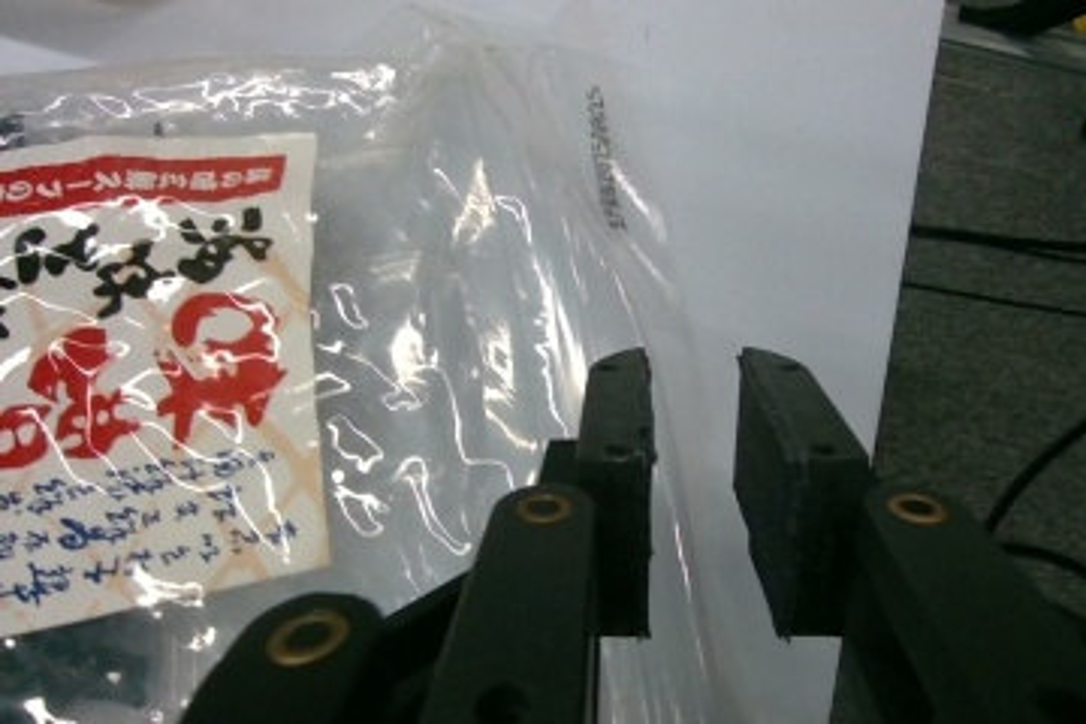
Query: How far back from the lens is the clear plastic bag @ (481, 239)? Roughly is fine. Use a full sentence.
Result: The estimated depth of the clear plastic bag @ (481, 239) from the camera is 16 centimetres.
